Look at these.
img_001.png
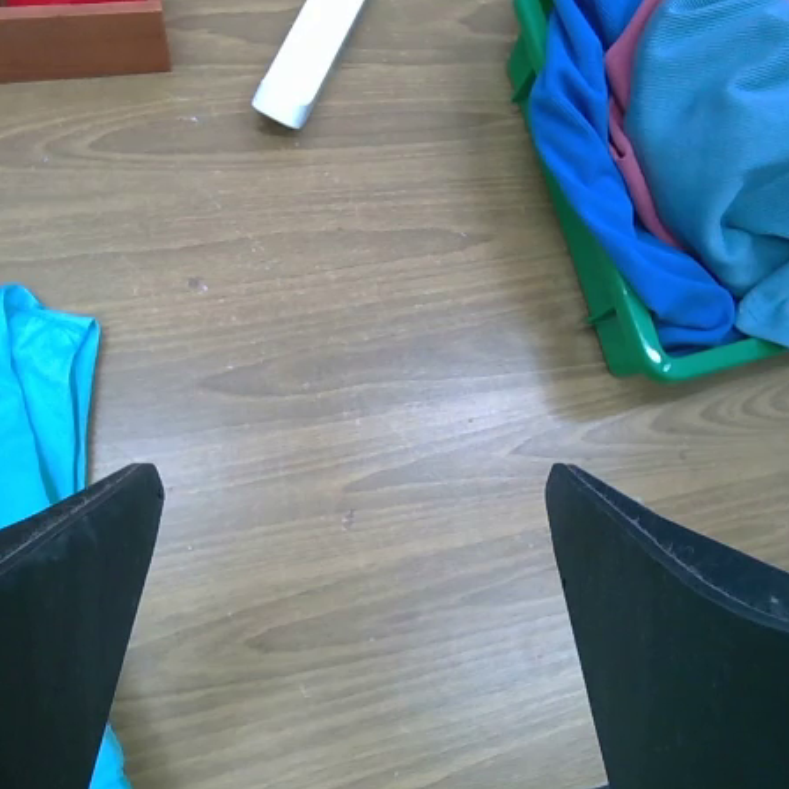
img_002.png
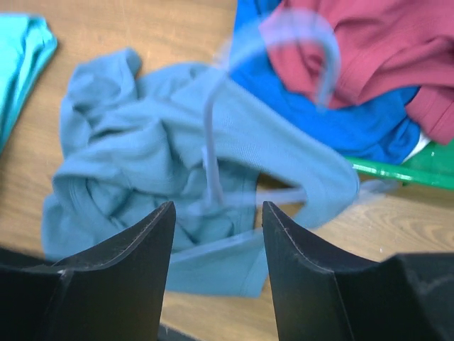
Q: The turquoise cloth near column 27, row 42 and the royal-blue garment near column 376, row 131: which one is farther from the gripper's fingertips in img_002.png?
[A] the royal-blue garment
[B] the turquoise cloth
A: B
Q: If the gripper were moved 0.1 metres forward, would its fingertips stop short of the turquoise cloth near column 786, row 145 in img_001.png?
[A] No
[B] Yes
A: B
